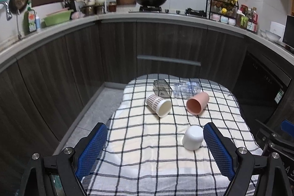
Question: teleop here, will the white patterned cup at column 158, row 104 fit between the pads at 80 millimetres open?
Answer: yes

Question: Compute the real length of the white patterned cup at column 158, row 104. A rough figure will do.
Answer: about 104 millimetres

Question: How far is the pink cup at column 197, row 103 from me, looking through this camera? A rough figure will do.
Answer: about 537 millimetres

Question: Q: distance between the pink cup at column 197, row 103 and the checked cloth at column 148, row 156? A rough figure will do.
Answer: about 303 millimetres

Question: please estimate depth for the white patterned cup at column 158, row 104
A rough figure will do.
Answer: about 479 millimetres

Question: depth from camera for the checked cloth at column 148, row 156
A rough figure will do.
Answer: about 362 millimetres

